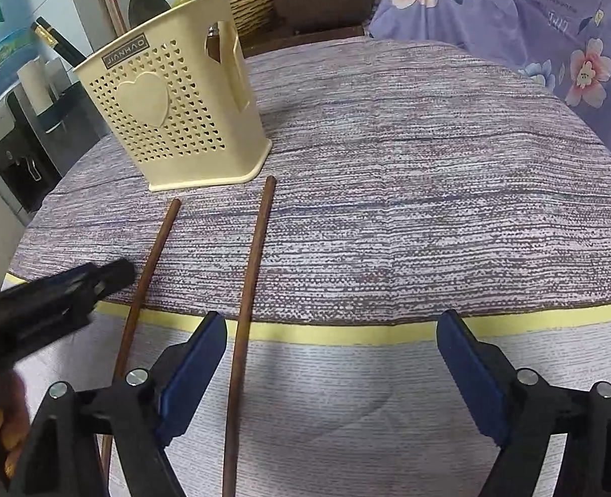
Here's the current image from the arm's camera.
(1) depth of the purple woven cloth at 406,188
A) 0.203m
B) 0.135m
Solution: A)
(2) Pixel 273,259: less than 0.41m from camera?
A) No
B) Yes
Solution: B)
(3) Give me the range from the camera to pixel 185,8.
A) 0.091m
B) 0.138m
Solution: B)
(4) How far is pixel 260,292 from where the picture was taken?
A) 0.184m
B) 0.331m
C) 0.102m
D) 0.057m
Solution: A)
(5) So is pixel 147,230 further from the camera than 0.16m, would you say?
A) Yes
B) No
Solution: A)
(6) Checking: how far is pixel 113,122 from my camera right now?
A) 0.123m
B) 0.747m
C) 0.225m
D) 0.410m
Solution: C)
